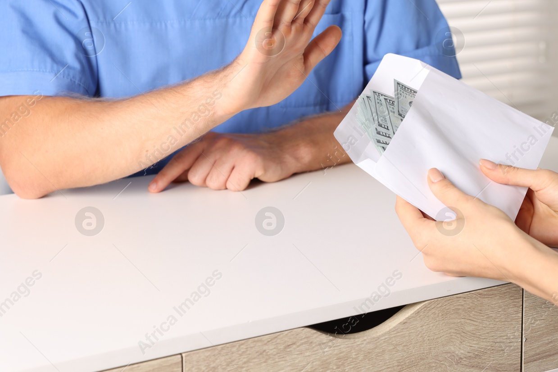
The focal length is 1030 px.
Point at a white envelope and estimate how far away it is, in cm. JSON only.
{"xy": [445, 138], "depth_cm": 102.7}
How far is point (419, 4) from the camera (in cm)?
150.1
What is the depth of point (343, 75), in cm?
147.2
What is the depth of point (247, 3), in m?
1.364
